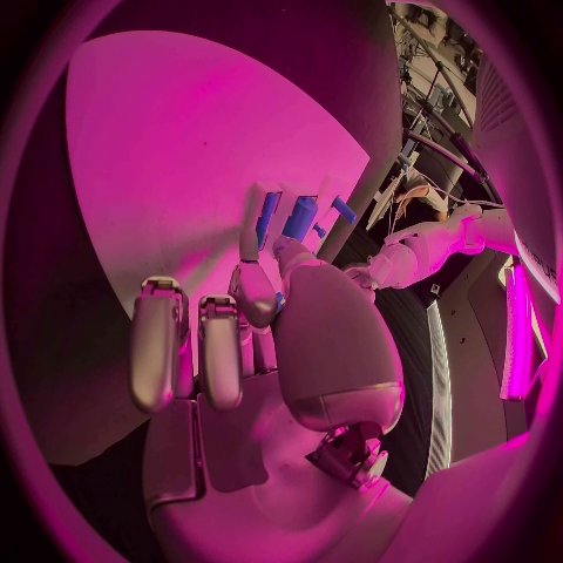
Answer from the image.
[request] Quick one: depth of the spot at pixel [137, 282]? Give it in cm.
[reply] ~8.1 cm
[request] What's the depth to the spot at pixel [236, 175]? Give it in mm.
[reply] ~94 mm
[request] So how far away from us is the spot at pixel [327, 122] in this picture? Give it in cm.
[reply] ~11.6 cm
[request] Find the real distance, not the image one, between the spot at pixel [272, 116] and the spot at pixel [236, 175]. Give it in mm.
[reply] ~40 mm
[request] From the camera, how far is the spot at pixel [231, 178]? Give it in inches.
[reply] ~3.7 in
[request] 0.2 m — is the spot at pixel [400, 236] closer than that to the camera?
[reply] no
